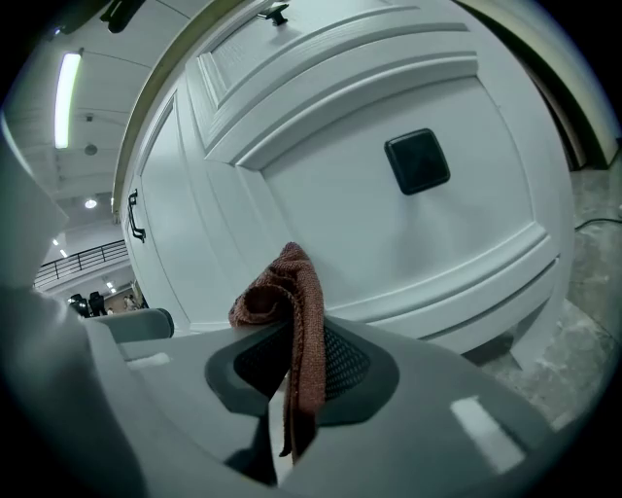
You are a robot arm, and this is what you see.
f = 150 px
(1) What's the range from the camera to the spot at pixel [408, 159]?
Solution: ~6.0 centimeters
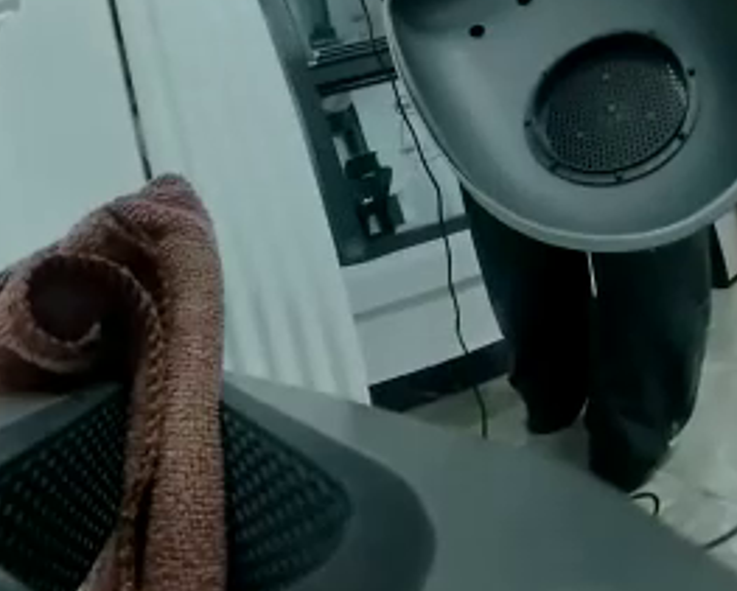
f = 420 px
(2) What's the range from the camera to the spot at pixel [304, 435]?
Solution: ~8.5 centimeters
